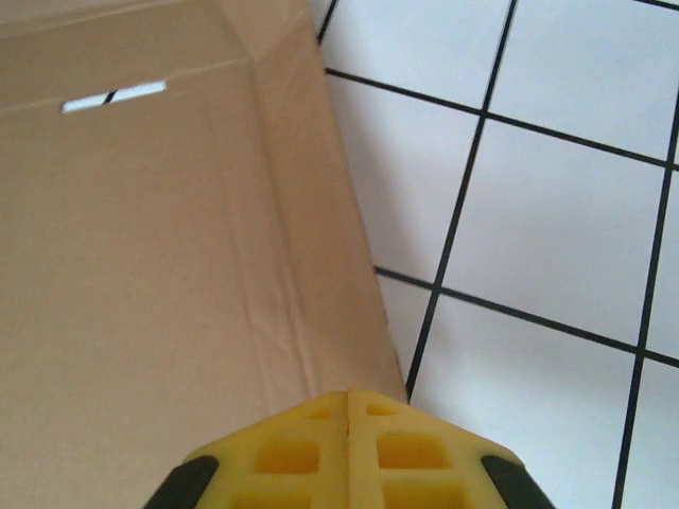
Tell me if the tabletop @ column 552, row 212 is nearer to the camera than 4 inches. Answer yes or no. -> No
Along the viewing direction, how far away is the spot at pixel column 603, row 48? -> Around 9.2 inches
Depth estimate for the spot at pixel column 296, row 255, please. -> Around 8.2 inches
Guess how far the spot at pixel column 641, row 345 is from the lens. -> Around 7.7 inches
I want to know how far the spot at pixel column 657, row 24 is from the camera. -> Around 9.3 inches
